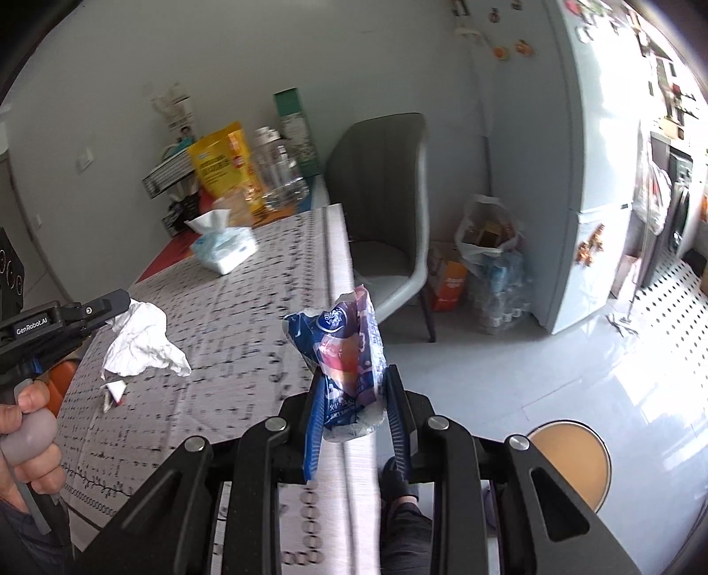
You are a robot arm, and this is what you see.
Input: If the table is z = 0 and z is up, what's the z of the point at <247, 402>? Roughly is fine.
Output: 0 cm.
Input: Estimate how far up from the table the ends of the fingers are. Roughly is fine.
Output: 8 cm.
